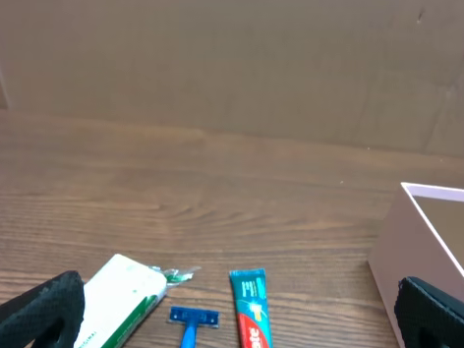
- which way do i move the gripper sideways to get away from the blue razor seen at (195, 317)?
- Right.
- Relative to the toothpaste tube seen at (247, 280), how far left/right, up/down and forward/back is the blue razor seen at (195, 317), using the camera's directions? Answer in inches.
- 1.7 in left; 0.7 in down; 1.5 in back.
